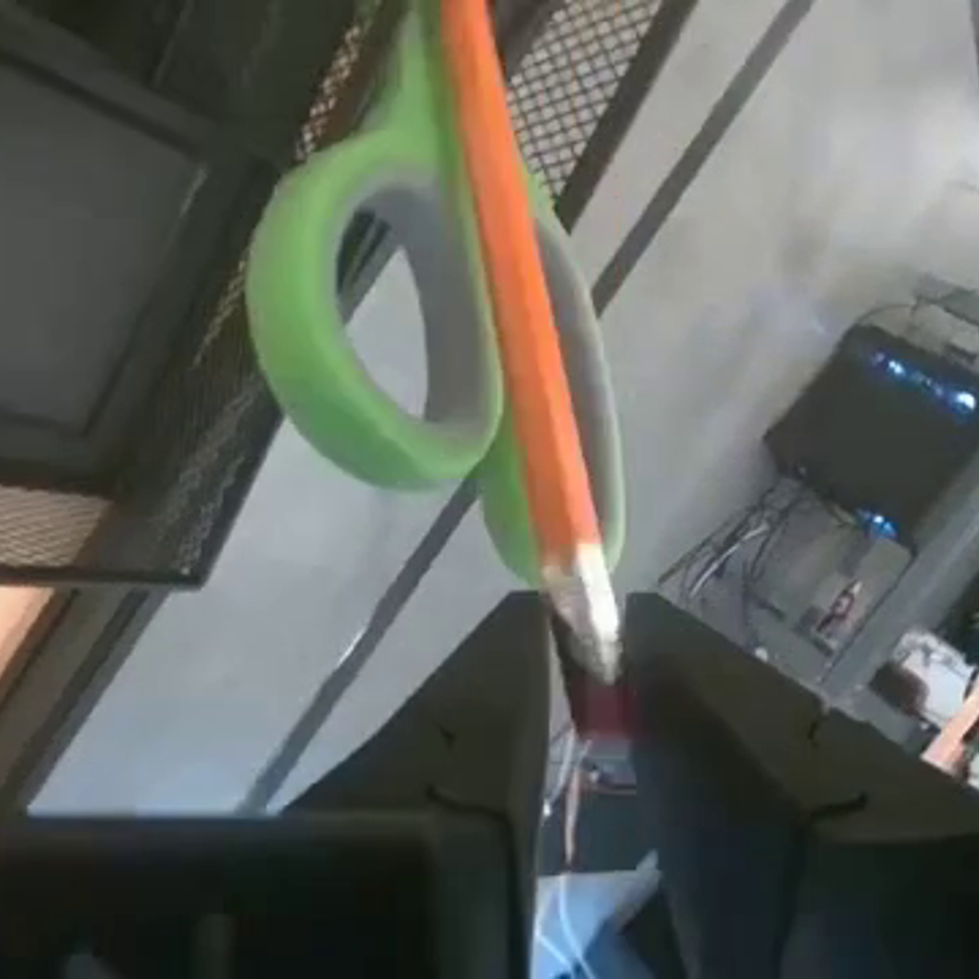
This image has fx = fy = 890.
Query: Which gripper-frame move puts the fingers right at the green scissors, in centimetres? Just the number. Count right and down and forward as positive.
Result: (-2.2, -5.3, 2.5)
